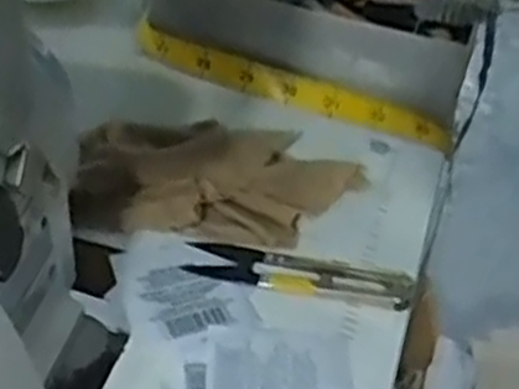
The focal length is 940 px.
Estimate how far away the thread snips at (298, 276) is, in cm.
42.4
